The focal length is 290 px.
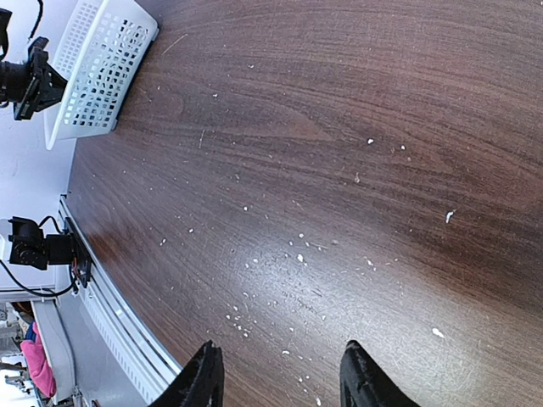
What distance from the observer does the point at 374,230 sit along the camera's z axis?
0.17 metres

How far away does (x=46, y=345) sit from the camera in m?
0.50

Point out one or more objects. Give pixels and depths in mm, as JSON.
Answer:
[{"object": "dull sheen", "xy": [280, 280], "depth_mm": 205}]

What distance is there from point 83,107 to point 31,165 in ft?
1.27

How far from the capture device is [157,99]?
0.33 metres

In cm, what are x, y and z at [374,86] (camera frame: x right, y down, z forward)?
(6.5, -7.5, 17.1)

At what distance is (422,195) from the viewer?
0.15m

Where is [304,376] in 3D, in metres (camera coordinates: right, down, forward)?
(0.021, 0.130, 0.187)

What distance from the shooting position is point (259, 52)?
9.09 inches

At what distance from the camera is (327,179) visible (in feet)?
0.62

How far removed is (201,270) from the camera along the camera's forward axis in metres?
0.26

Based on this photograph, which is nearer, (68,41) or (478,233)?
(478,233)

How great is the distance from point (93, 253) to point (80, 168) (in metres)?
0.20

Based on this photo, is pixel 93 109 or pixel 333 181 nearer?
pixel 333 181

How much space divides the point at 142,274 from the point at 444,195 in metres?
0.33

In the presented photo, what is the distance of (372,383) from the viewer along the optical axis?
0.06m

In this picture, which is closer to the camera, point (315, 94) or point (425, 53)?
point (425, 53)
